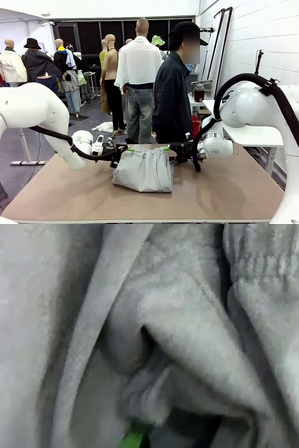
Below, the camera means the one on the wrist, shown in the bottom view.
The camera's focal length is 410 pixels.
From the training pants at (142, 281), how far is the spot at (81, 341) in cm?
2.6 centimeters
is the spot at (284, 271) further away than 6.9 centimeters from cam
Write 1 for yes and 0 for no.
1
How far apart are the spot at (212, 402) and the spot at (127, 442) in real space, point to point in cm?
3.3 centimeters
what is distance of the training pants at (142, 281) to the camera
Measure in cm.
11.8 centimeters
